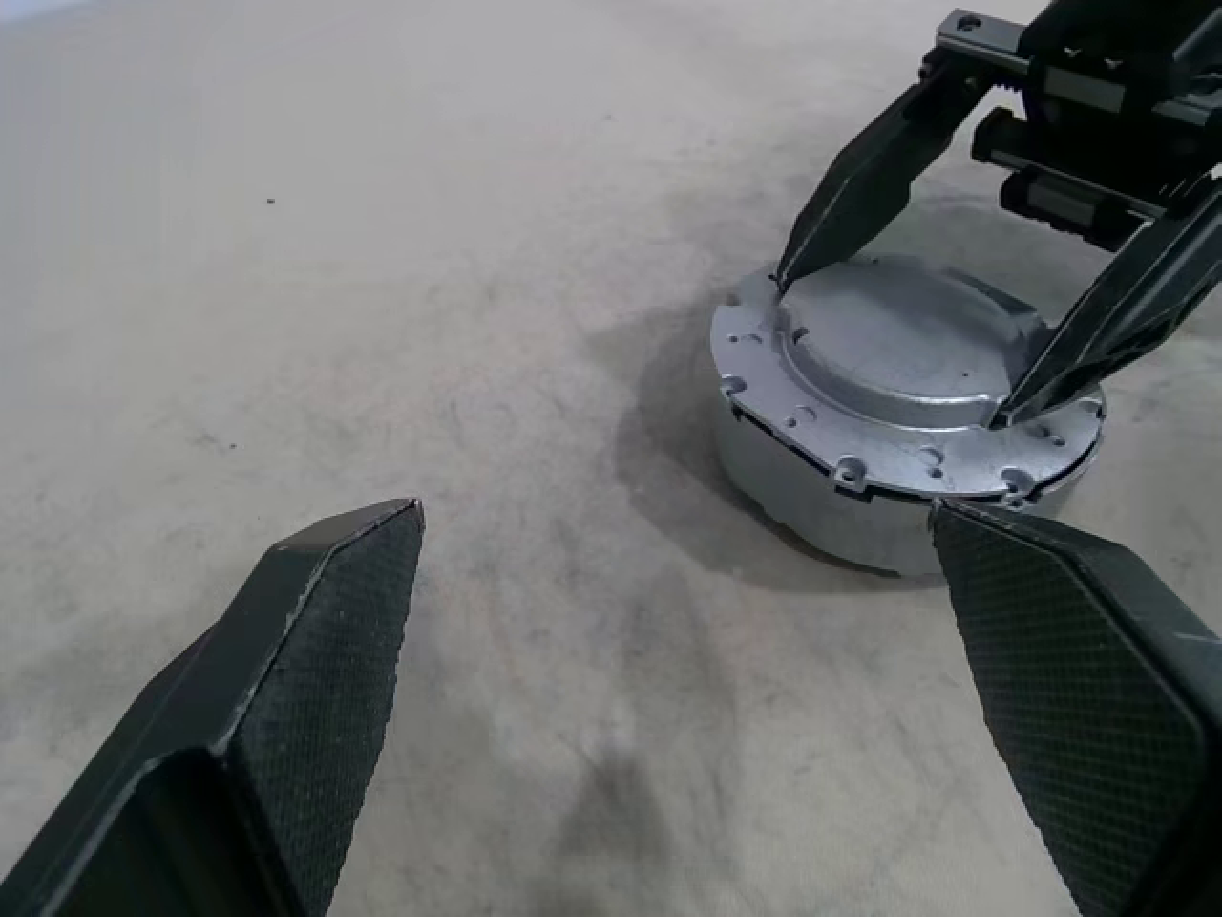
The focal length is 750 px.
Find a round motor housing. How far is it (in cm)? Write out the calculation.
Location: (867, 377)
Edges: (716, 426), (1104, 402)
Span in the image = √((1104 - 716)² + (426 - 402)²) = 389 px
Actual span ≈ 9.3 cm
Distance = focal length · actual span / span in the image = 750 · 9.3 / 389 = 17.9 cm
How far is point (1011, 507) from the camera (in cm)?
16.1
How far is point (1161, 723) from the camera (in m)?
0.060
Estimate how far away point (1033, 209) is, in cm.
20.7
